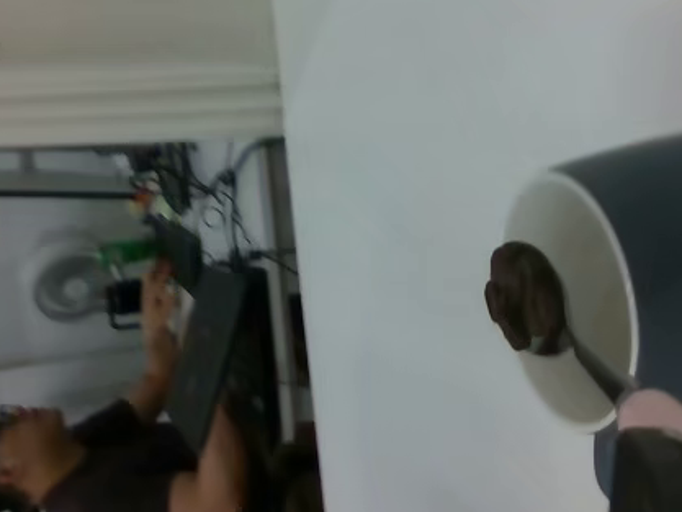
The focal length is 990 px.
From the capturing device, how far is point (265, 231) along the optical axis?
51.44 inches

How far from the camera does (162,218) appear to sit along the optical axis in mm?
1965

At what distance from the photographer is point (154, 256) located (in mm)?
2109

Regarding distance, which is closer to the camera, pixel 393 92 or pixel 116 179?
pixel 393 92

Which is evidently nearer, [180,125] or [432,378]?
[432,378]

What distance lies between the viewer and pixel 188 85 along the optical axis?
85.7cm

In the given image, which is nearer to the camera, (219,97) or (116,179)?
(219,97)

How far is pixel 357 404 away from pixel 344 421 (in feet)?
0.147

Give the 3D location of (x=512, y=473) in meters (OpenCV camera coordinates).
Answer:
(0.093, 0.117, 0.543)

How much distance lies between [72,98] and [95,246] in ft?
6.452

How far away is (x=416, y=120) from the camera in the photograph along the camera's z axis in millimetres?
602

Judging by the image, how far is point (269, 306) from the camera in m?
1.329

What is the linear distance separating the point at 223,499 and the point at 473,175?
4.433ft

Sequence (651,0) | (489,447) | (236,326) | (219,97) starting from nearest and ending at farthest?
(651,0)
(489,447)
(219,97)
(236,326)

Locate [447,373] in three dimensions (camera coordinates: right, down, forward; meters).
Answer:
(0.065, 0.072, 0.607)

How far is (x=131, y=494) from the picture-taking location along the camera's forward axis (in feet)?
6.074

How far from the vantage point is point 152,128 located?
871 millimetres

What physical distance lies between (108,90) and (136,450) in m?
1.218

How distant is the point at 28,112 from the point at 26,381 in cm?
204.1

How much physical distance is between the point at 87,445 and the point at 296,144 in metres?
1.340

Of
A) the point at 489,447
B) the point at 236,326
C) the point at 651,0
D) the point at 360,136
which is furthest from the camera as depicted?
the point at 236,326

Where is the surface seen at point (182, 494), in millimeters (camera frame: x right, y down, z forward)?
(-287, 433, 1819)

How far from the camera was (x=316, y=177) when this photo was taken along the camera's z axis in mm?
810
